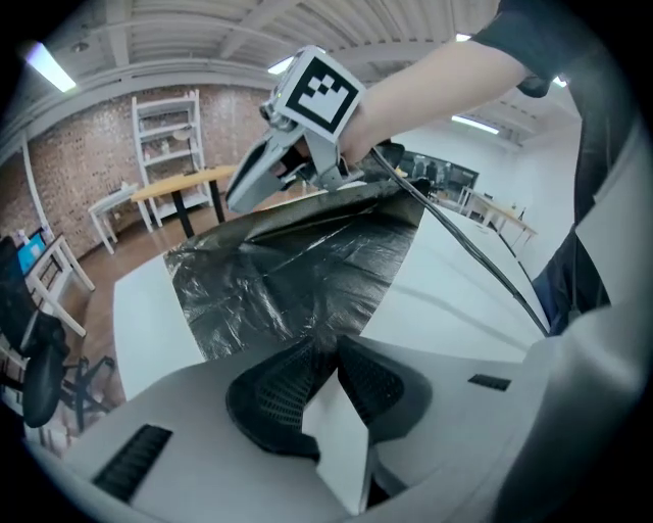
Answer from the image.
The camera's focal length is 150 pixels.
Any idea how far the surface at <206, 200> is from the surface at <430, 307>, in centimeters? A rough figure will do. about 335 cm
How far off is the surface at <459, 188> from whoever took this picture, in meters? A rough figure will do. about 3.60 m
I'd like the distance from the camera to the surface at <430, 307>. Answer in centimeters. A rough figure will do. about 16 cm
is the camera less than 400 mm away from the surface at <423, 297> yes
